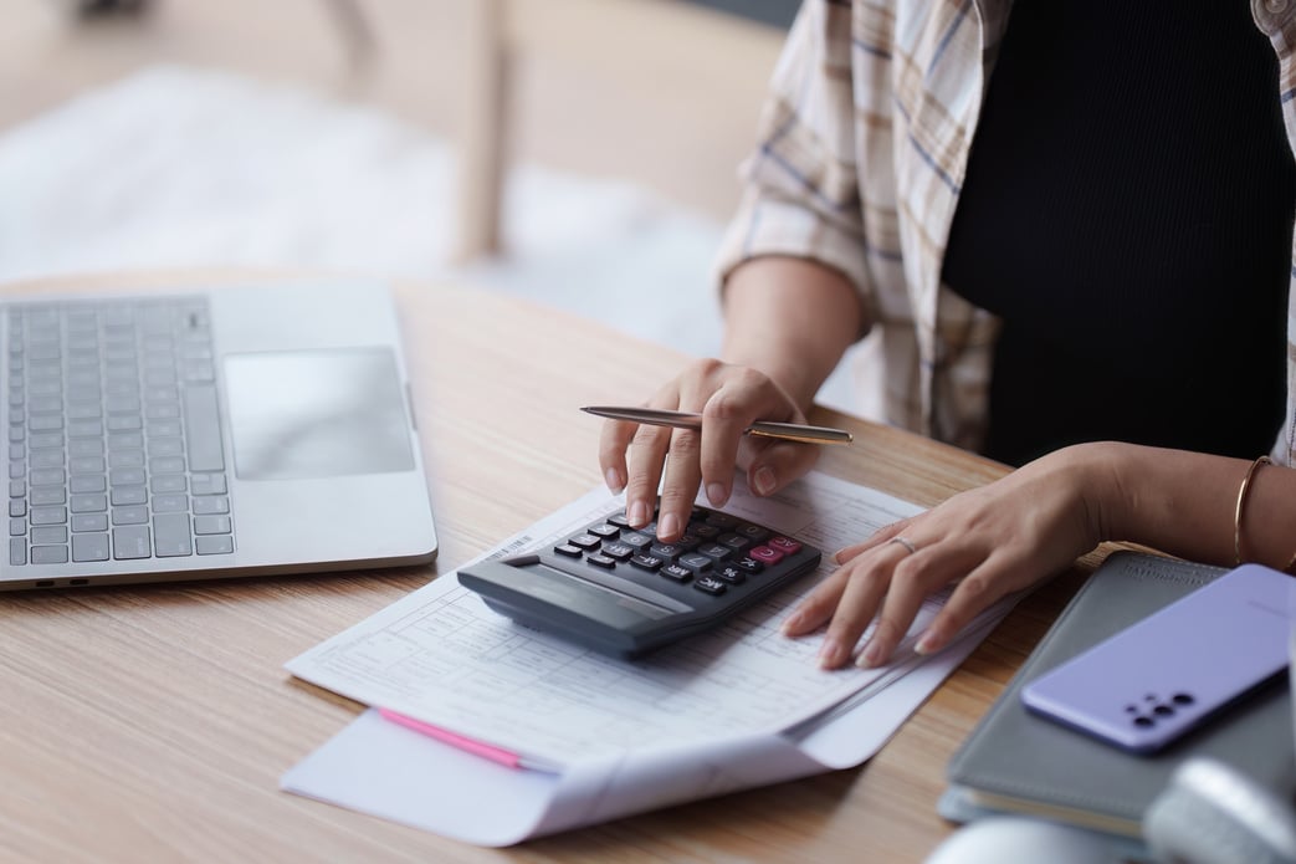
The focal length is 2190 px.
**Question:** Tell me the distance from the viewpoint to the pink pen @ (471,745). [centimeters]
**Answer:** 94.5 cm

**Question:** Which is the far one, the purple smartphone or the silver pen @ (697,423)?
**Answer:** the silver pen

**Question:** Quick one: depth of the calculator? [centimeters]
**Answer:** 102.3 cm

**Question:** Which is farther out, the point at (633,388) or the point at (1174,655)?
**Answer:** the point at (633,388)

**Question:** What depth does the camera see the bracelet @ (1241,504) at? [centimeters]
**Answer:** 107.4 cm

